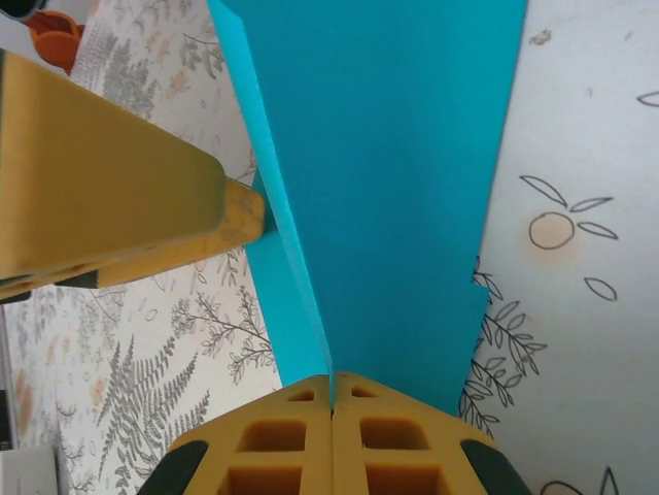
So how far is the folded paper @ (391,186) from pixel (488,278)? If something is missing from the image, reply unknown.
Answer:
30 mm
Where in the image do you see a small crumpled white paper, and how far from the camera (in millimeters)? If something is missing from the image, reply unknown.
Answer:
unknown
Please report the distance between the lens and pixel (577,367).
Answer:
76 mm
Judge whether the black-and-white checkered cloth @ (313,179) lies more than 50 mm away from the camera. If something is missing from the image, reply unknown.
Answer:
unknown
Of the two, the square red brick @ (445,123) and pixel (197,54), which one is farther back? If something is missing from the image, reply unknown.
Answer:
unknown
